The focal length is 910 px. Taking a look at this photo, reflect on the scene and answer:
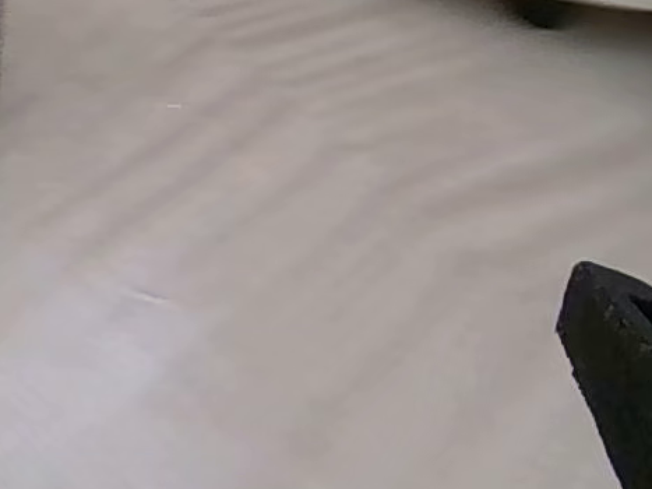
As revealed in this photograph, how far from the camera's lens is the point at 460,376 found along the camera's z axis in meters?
0.216

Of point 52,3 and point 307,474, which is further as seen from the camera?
point 52,3

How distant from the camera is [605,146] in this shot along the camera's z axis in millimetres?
292

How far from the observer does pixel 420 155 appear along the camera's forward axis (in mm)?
266

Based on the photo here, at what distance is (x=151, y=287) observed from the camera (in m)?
0.208

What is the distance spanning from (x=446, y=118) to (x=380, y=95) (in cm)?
2.0

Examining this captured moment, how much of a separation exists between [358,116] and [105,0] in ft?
0.280

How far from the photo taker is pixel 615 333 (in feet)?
0.395

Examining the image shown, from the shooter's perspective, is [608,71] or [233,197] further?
[608,71]

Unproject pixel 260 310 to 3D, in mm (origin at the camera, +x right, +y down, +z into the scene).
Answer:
(-16, 15, 212)

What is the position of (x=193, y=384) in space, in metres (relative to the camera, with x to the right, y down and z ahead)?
(-0.029, 0.030, 0.193)

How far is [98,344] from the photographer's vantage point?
19.3 cm

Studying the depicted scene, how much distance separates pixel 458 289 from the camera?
0.769 ft

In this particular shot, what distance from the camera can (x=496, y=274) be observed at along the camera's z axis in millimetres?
242

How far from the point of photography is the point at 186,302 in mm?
208

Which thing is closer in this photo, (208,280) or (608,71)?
(208,280)

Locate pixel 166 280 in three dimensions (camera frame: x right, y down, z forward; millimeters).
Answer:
(-38, 8, 210)

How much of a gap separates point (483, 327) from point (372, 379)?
0.115 feet

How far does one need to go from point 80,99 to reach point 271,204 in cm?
6.1

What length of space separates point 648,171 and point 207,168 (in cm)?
13.3

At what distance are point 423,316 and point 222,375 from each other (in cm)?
5.4
